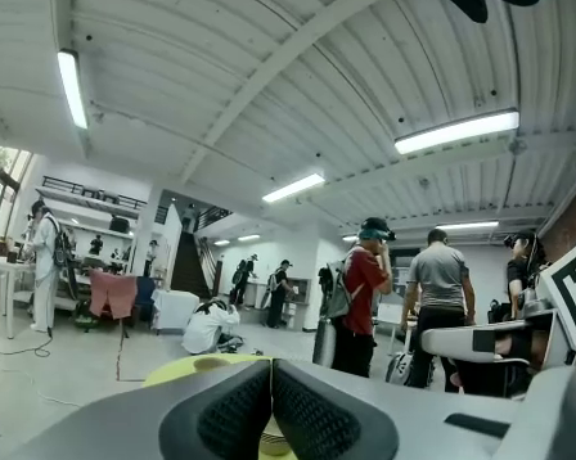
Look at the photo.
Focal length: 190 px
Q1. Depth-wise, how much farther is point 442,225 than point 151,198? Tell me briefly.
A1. 58 cm more distance.

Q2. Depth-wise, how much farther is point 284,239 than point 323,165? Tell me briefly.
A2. 257 cm more distance.

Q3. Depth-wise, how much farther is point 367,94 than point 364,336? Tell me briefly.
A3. 75 cm more distance.

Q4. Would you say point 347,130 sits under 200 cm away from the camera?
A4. No

